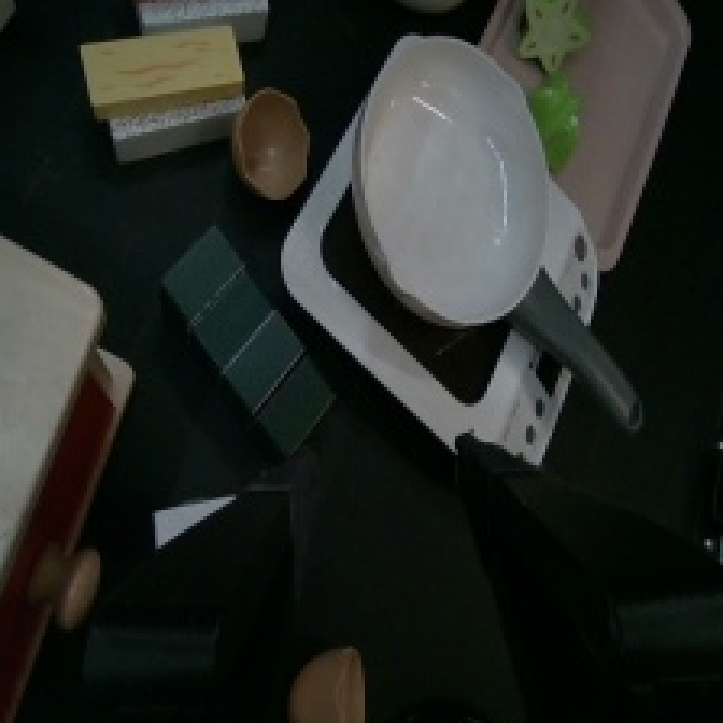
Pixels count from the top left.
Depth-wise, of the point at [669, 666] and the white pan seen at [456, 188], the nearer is the point at [669, 666].
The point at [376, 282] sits 27.7 centimetres from the camera.
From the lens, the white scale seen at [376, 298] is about 27.6 centimetres away.
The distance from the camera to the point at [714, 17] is 48.2 centimetres.
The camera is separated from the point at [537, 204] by 29.3 centimetres.
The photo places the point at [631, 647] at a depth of 6.9 centimetres.
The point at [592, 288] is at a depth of 34.4 centimetres.
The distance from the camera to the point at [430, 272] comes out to 26.9 centimetres.
